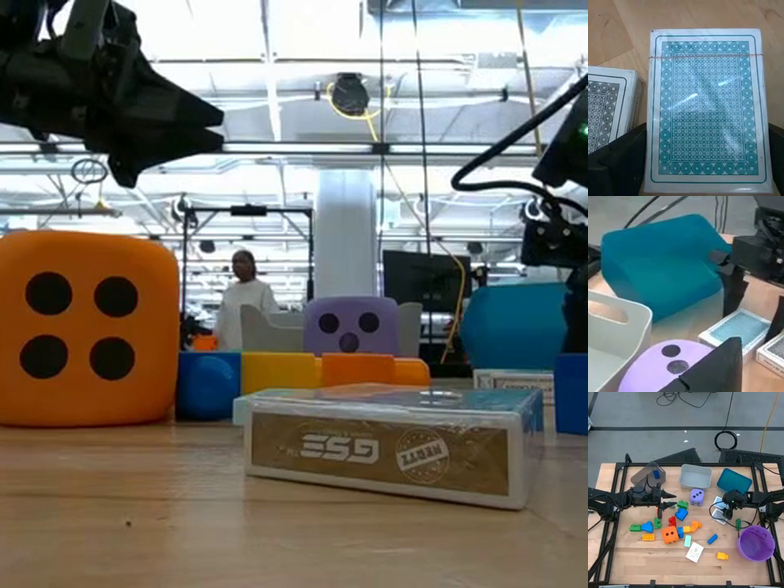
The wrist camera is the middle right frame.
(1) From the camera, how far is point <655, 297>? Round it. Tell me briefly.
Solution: That's 43 centimeters.
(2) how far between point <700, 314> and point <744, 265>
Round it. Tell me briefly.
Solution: About 13 centimeters.
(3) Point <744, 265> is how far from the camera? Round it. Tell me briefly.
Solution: Depth: 38 centimeters.
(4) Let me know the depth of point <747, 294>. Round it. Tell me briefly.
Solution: 54 centimeters.
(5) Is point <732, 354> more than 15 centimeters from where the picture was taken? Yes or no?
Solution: No
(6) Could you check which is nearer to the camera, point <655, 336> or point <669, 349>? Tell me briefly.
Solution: Point <669, 349> is the nearer one.
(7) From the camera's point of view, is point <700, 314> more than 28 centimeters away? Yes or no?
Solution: Yes
